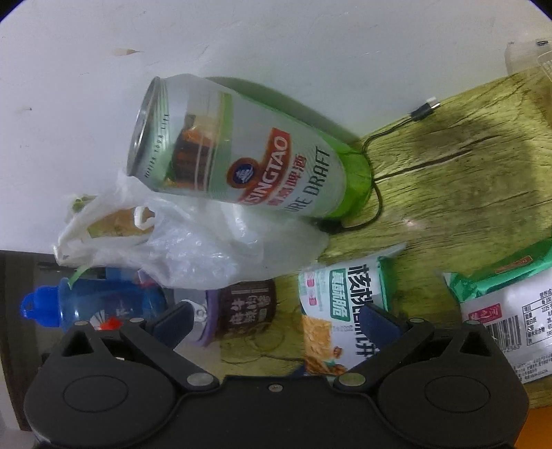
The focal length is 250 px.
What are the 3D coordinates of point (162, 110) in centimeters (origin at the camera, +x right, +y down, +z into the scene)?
(-5.0, -5.8, 9.5)

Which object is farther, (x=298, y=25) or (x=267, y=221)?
(x=267, y=221)

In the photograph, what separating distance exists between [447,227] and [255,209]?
132mm

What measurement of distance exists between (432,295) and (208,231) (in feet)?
0.52

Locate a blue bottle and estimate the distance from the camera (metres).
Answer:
(93, 304), 0.356 metres

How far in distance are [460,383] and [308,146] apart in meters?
0.14

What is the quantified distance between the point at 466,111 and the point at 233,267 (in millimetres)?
203

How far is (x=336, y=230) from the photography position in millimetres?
218

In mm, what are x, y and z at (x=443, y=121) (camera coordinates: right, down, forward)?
(121, -88, 144)

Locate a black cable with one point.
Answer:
(424, 110)

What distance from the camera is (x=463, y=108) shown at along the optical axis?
0.13 m

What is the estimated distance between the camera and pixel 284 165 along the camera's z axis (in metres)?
0.14

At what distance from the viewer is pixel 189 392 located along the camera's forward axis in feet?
0.17

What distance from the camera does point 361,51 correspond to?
0.11 m

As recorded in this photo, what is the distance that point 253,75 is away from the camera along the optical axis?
5.03 inches

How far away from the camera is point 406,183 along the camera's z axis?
17.1 centimetres

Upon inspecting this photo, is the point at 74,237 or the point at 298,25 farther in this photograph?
the point at 74,237

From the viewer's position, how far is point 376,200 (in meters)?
0.19
